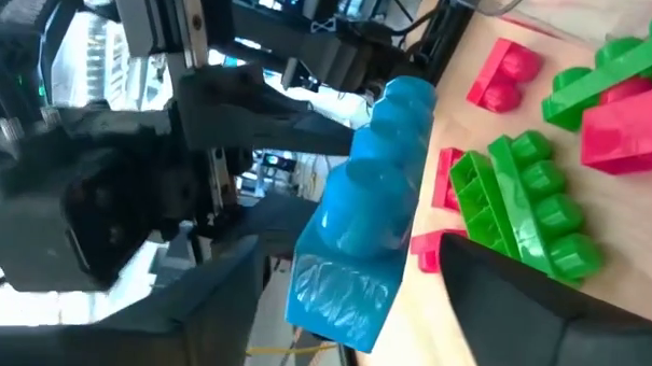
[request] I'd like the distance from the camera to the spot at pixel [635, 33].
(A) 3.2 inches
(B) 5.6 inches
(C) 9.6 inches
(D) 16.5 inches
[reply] (C)
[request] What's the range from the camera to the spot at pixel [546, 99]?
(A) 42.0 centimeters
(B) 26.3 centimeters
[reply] (B)
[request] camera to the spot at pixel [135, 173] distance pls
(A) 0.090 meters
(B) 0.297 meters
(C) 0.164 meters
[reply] (C)
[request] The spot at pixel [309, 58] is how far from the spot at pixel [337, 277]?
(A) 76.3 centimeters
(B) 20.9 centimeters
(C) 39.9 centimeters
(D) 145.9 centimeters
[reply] (C)
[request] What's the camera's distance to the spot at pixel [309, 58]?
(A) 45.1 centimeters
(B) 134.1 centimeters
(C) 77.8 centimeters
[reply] (A)
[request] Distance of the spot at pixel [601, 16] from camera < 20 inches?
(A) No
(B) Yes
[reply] (B)
